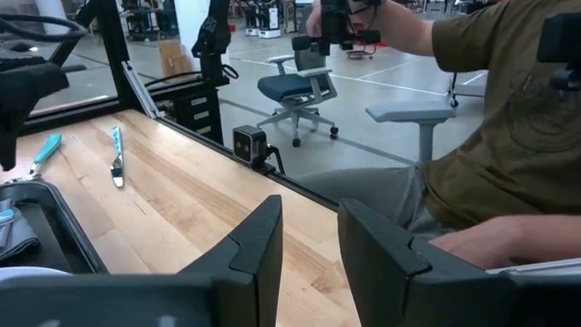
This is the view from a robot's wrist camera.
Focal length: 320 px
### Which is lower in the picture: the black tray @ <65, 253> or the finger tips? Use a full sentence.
The black tray @ <65, 253> is lower in the picture.

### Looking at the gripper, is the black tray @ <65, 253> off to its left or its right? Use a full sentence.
Relative to the gripper, the black tray @ <65, 253> is on the left.

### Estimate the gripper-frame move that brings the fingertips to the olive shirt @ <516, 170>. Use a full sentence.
Measured from the fingertips in the end effector's frame, the olive shirt @ <516, 170> lies 30.6 centimeters right, 11.1 centimeters down and 29.4 centimeters forward.

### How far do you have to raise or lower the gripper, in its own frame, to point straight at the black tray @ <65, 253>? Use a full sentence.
The up/down move of the end effector in its own frame that lines it up with the black tray @ <65, 253> is 14.3 centimeters down.

